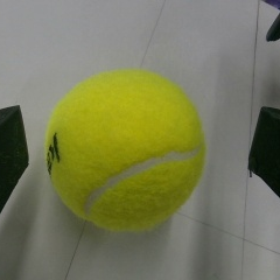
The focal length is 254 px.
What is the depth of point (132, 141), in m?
0.08
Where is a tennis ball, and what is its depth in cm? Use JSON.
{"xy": [126, 147], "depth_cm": 8.0}
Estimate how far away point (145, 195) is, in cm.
8.3
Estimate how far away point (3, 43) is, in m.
0.15
